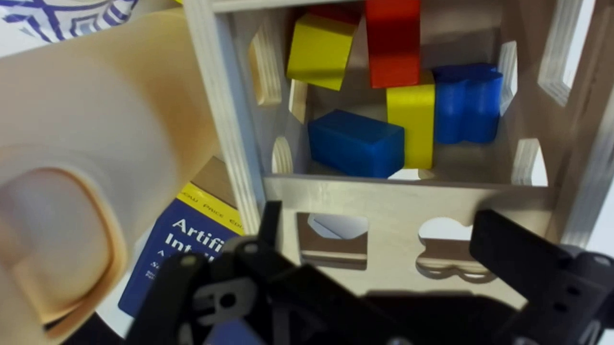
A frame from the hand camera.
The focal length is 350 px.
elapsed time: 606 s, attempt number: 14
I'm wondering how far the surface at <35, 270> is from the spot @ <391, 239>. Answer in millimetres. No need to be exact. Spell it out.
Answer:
One hundred thirty-three millimetres
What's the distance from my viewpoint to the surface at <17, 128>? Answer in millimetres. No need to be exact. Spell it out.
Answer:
One hundred three millimetres
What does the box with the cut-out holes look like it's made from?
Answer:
Light wood, probably plywood
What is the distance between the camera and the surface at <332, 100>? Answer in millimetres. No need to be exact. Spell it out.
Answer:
Two hundred forty-two millimetres
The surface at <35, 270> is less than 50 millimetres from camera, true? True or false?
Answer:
False
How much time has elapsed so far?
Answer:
606 s
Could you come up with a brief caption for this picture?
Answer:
Colorful blocks inside a wooden shape sorter
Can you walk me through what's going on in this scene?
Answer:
A wooden box with shaped cut-outs in its sides holds several red, yellow and blue blocks. Black gripper parts reach in from the bottom edge. To the left are a pale, rounded object with an opening and a dark blue book with a yellow band.
